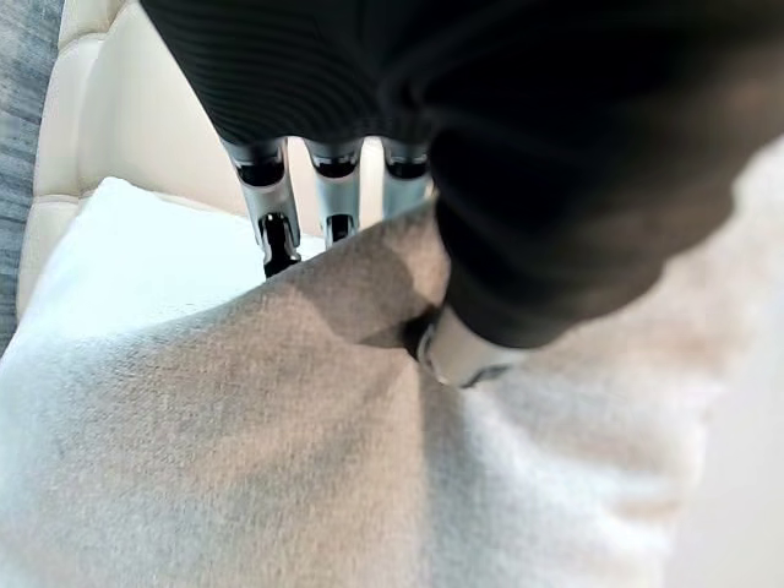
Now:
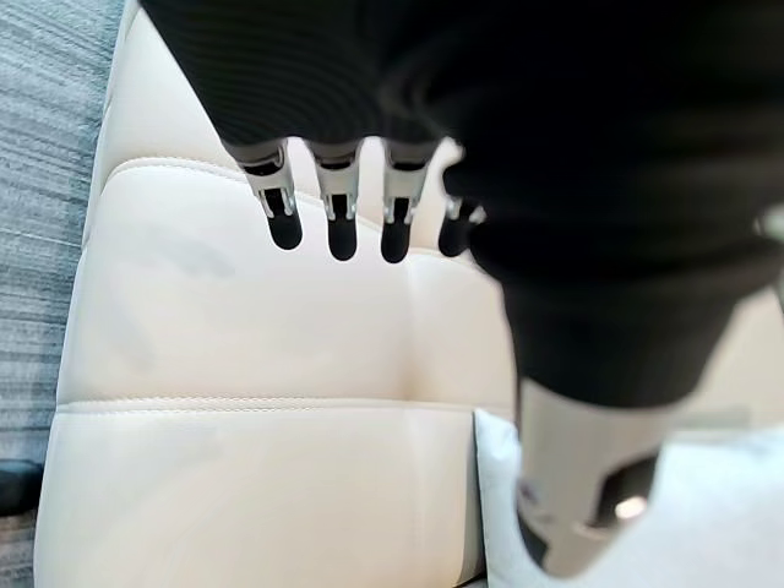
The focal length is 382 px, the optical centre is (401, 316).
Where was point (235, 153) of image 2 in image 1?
on the gripper
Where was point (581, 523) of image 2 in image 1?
on the gripper
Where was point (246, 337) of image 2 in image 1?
hidden
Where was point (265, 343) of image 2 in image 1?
hidden
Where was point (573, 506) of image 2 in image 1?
on the gripper
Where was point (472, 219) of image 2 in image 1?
on the gripper
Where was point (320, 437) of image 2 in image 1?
hidden
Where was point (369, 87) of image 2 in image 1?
on the gripper
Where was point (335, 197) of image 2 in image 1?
on the gripper
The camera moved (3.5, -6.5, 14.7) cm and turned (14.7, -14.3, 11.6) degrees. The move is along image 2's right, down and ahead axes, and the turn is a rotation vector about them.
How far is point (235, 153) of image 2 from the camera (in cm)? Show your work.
In image 1: it moves with the camera, so can't triangulate
Estimated depth ≈ 10.7 cm
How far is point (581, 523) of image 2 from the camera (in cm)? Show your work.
In image 1: it moves with the camera, so can't triangulate
Estimated depth ≈ 6.7 cm
